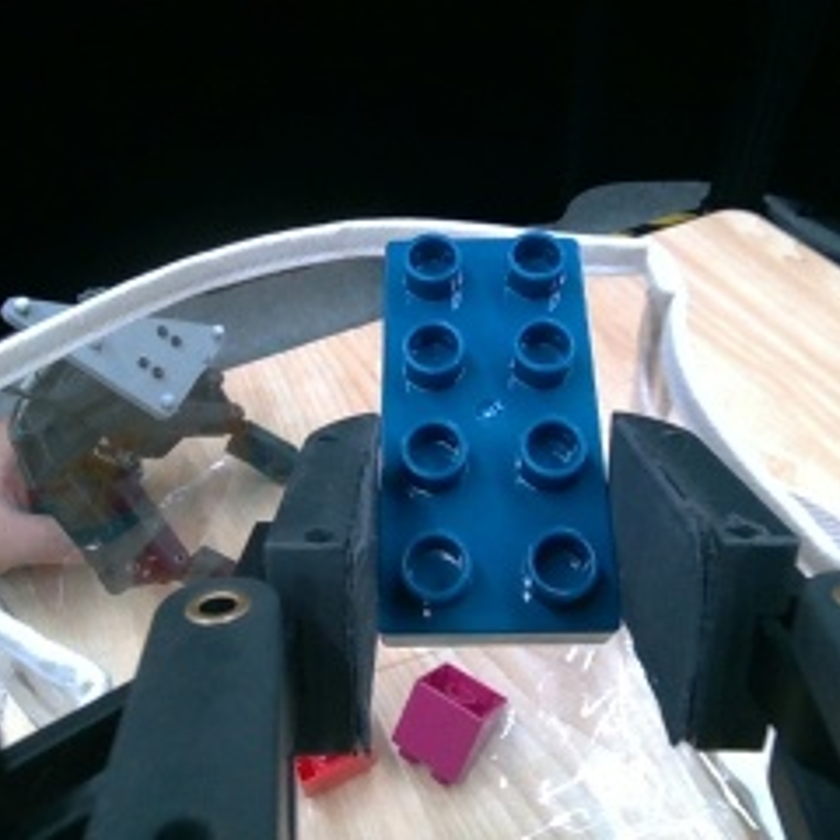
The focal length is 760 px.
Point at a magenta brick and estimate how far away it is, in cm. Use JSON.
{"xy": [442, 715], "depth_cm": 29.5}
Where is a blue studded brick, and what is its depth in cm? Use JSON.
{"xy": [495, 428], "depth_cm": 12.5}
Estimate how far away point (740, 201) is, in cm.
156.0
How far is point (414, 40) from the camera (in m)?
1.215
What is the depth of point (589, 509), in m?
0.113
